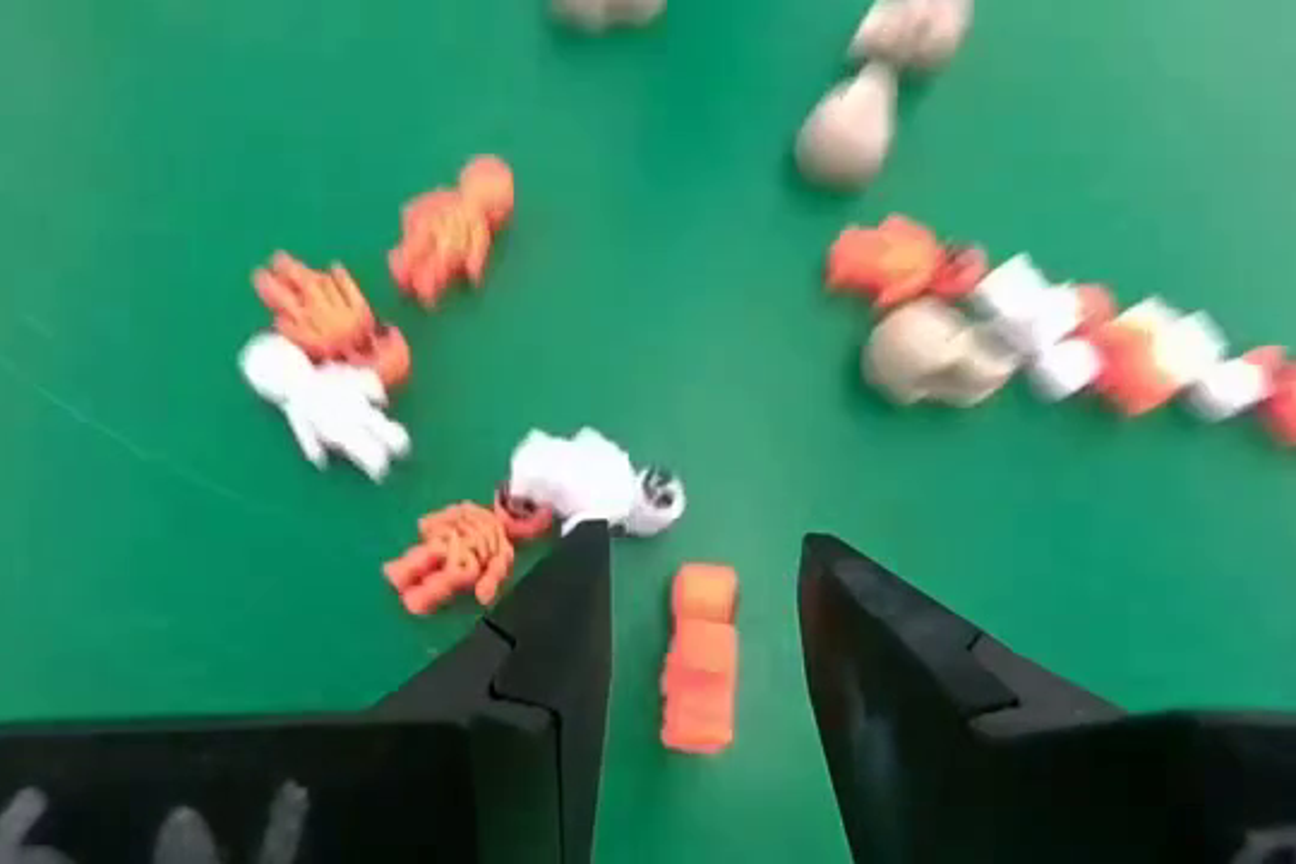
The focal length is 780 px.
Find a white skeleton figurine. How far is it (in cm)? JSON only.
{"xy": [332, 397], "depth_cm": 15.3}
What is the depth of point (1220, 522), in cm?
18.1
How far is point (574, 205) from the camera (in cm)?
19.0
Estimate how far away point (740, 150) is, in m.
0.202
